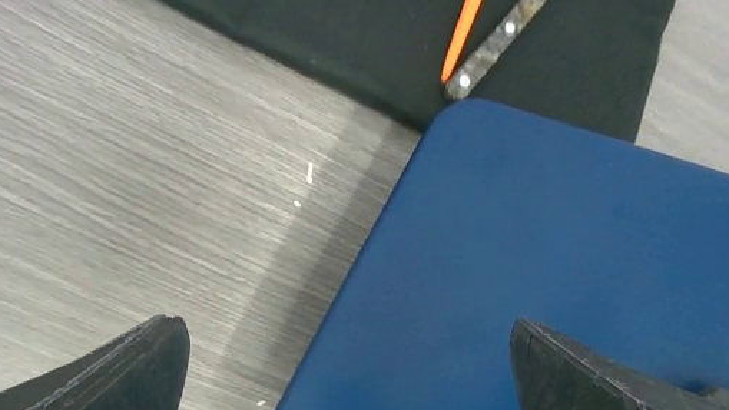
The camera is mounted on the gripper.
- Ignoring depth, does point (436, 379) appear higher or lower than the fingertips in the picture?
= lower
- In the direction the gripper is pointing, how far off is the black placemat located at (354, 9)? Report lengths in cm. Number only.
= 21.0
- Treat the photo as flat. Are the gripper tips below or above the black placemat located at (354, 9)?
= below
